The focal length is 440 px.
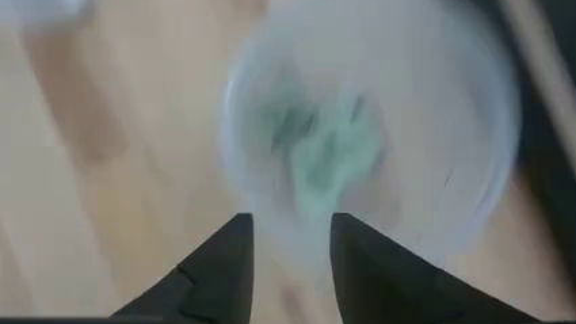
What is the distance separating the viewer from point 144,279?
8.91 inches

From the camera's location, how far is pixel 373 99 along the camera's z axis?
0.249 metres

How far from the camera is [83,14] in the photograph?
23.0cm

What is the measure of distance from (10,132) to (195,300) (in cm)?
20.7

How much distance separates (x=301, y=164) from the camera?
0.790ft

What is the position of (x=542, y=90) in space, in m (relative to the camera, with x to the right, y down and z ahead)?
(0.142, -0.040, 0.260)

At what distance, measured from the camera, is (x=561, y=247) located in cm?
26.0

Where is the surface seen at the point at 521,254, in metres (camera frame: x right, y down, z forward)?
(0.128, 0.051, 0.257)

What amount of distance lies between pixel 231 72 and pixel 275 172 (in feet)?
0.195

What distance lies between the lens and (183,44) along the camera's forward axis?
237 millimetres

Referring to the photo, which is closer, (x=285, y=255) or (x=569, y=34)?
(x=285, y=255)

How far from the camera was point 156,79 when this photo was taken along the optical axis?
23.3 cm

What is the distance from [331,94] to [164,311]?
198 millimetres

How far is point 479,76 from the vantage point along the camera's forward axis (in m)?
0.259

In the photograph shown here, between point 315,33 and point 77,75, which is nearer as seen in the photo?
point 77,75

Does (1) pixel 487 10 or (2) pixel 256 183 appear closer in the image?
(2) pixel 256 183

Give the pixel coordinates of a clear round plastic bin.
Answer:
[453,111]

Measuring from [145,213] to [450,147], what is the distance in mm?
170
